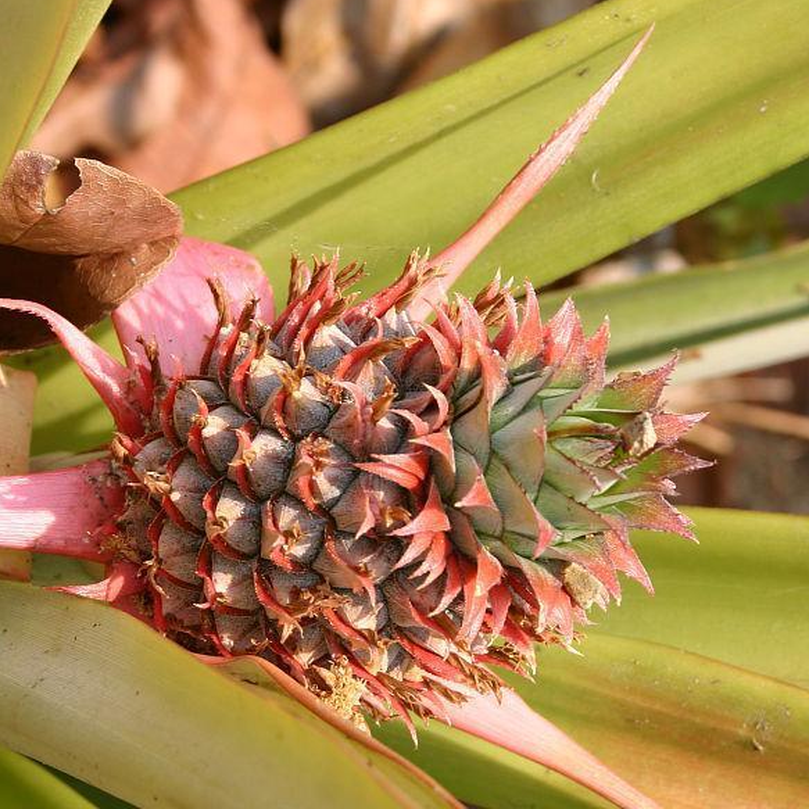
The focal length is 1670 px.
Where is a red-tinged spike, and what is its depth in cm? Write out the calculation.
Position in the image: (522, 186)
Endpoints: (411, 312), (651, 27)
Span in pixels = √((651 - 411)² + (312 - 27)²) = 373 px
Physical span ≈ 8.4 cm
Distance from the camera = focal length × physical span / span in pixels = 1670 × 8.4 / 373 = 37.6 cm
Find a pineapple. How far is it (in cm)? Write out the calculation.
Position in the image: (392, 487)
Endpoints: (107, 528), (697, 462)
Span in pixels = √((697 - 107)² + (528 - 462)²) = 594 px
Physical span ≈ 12.5 cm
Distance from the camera = focal length × physical span / span in pixels = 1670 × 12.5 / 594 = 35.1 cm
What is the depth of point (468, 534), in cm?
34.4
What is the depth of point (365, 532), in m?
0.343
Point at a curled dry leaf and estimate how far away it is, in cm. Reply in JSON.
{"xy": [60, 251], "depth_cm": 38.8}
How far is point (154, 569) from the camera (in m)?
0.360
